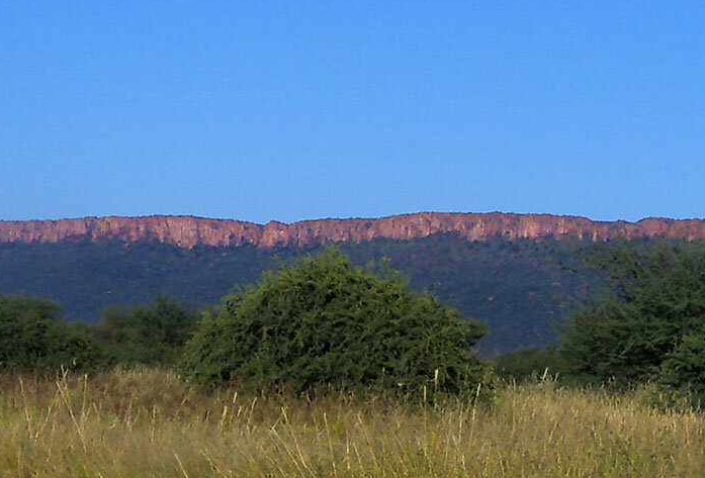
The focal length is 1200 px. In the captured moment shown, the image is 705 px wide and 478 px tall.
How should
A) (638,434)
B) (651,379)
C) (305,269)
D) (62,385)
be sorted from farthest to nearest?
(651,379) → (305,269) → (62,385) → (638,434)

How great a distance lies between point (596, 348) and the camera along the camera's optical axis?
27433 mm

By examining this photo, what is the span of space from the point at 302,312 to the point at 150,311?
2763 centimetres

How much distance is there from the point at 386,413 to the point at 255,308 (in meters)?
3.98

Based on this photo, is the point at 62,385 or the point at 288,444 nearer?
the point at 288,444

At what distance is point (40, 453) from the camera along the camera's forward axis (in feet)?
27.5

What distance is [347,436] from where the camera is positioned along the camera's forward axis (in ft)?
26.6

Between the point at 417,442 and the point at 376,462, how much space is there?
479 mm

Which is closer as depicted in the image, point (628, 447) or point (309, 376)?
point (628, 447)

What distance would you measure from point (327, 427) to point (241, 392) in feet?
18.6

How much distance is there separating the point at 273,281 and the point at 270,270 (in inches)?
19.2

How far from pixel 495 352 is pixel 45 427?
51918mm

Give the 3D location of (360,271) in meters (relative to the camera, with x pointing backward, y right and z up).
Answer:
(-15.62, 0.10, -0.42)

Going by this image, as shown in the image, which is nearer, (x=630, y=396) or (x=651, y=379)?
(x=630, y=396)

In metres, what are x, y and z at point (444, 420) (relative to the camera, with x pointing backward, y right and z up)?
(-9.10, 0.69, -1.37)

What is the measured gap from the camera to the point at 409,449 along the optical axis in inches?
284

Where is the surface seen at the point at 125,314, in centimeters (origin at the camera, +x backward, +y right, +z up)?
(-4529, -851, -285)

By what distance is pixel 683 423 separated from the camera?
11667mm

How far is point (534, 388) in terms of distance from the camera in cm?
1866

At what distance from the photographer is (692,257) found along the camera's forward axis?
29.4 meters

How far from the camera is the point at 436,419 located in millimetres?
9913

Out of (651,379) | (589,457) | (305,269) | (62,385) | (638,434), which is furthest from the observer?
(651,379)

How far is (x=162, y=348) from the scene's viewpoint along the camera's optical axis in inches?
1371
